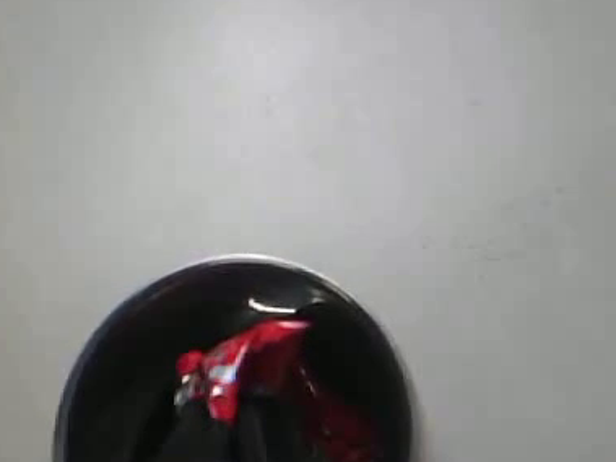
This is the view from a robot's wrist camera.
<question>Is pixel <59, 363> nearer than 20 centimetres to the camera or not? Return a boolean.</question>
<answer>False</answer>
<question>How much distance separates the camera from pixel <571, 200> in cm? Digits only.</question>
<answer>23.9</answer>
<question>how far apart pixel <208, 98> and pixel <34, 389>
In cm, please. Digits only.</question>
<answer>11.1</answer>
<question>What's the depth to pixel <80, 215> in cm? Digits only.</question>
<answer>25.8</answer>
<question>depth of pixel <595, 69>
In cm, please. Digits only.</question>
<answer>25.7</answer>
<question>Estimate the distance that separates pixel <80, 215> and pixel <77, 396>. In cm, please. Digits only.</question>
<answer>11.8</answer>
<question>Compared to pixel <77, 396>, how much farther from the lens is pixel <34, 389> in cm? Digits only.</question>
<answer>8.3</answer>
